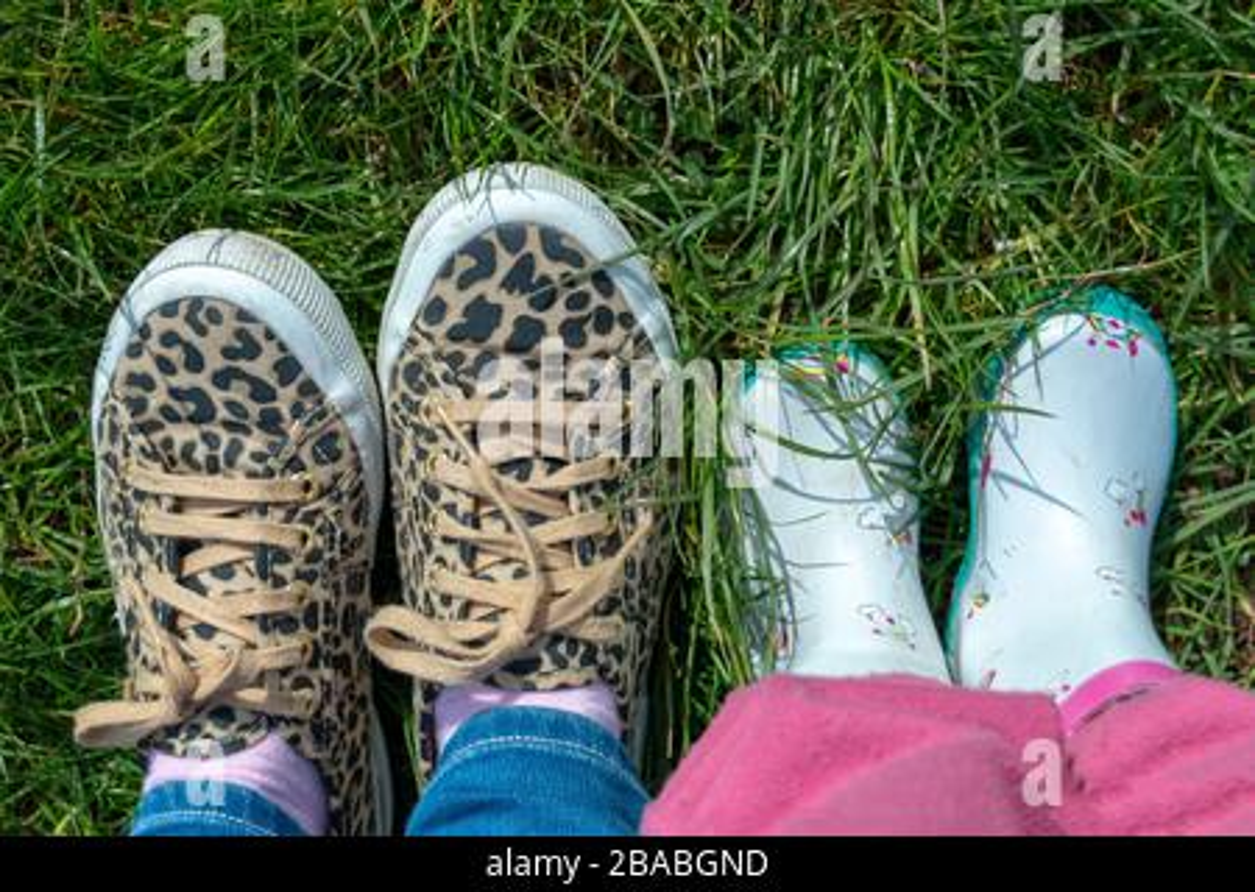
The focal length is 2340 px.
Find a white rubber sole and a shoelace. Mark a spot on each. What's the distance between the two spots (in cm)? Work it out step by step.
White rubber sole: pixel (299, 330), depth ≈ 83.3 cm
Shoelace: pixel (520, 542), depth ≈ 83.0 cm
Difference in the image plane ≈ 10.9 cm
Depth difference = 83.3 − 83.0 = 0.3 cm
Total distance = √(difference in the image plane² + depth difference²) = √(10.9² + 0.3²) = 10.9 cm
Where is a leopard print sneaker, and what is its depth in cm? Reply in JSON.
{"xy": [539, 472], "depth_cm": 83.7}
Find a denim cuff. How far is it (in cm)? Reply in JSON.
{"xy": [531, 779], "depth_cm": 79.0}
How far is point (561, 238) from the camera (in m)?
0.82
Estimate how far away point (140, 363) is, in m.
0.83
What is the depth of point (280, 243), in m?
0.85
